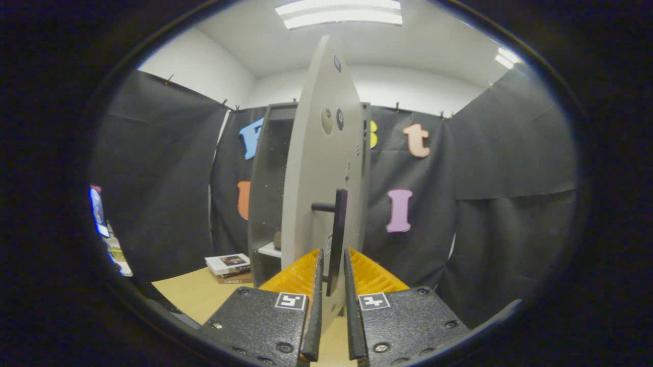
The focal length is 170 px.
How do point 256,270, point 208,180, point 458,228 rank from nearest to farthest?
point 256,270 → point 458,228 → point 208,180

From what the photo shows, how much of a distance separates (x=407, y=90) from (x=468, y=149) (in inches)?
46.45

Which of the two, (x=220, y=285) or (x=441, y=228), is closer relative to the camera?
(x=220, y=285)

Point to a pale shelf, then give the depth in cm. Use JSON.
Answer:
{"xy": [270, 250], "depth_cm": 57.1}

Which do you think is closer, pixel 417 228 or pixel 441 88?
pixel 417 228

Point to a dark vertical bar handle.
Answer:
(337, 234)

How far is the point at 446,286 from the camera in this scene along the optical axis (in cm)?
77.5

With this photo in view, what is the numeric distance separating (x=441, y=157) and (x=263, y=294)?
1.262 metres

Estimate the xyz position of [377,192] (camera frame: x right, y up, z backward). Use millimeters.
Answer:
(295, -20, -1037)

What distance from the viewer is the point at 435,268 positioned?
889mm

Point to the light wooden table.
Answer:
(192, 295)

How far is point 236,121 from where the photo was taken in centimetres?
122.2

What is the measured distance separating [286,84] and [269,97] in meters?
0.309

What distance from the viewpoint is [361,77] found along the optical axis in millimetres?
1555

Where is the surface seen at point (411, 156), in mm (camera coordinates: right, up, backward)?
(540, 263, -1017)

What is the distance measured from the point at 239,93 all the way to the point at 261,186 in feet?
7.192

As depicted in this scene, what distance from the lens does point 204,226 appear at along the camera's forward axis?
1.025 metres

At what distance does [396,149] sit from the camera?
3.418ft

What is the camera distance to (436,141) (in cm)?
98.4

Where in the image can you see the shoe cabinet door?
[319,168]

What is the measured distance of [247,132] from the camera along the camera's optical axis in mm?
1180
